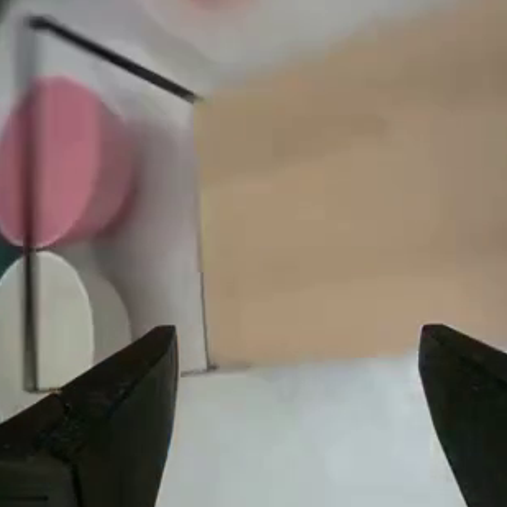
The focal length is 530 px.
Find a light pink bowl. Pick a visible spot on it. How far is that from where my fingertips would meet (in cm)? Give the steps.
Where the fingertips would meet: pixel (300, 352), depth ≈ 11.0 cm
Light pink bowl: pixel (73, 128), depth ≈ 48.4 cm
Ahead = object depth − fingertip depth = 48.4 − 11.0 = 37.4 cm
Right of the fingertips ≈ -17.3 cm
Down from the fingertips ≈ -13.8 cm
Distance = √(ahead² + right² + down²) = √(37.4² + (-17.3)² + (-13.8)²) = 43.5 cm
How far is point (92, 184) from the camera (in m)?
0.420
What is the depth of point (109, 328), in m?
0.427
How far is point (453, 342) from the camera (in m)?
0.096
